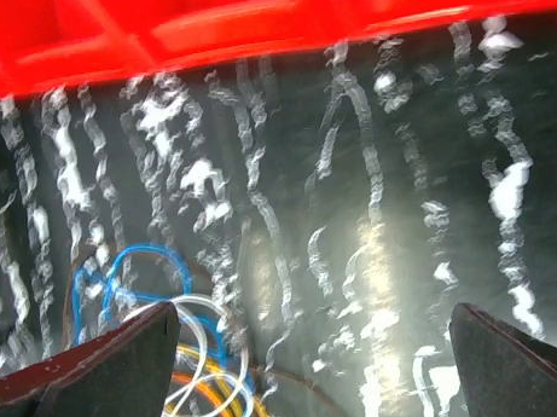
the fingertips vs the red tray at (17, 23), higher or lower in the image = lower
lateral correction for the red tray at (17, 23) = left
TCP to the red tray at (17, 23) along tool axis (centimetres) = 24
